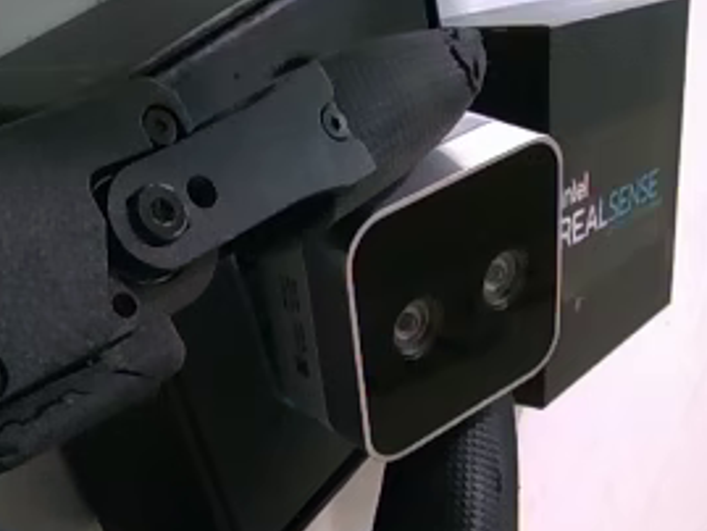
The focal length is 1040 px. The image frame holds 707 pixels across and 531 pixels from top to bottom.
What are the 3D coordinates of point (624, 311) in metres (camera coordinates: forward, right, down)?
(0.303, 0.077, 0.014)

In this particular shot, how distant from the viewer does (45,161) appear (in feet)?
0.28

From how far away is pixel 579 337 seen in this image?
278 millimetres

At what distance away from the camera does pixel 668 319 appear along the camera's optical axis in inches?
18.50

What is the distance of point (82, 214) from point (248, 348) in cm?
7.6

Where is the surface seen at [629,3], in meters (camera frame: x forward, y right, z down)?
(0.288, 0.072, -0.068)

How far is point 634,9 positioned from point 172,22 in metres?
0.16

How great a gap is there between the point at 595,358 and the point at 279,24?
0.522 ft

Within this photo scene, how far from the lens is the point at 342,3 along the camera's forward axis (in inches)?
7.02

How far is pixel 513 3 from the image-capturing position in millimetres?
305

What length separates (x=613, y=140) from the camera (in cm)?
27.9

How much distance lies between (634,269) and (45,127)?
0.24 meters

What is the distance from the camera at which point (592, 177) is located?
271 mm

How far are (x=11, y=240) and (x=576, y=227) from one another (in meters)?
0.20

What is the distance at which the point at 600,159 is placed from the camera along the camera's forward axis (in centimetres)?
27.2

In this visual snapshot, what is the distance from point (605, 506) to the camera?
1.452 feet

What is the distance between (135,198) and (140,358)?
1.4 cm

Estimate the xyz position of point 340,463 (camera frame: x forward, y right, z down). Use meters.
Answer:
(0.191, -0.003, 0.037)
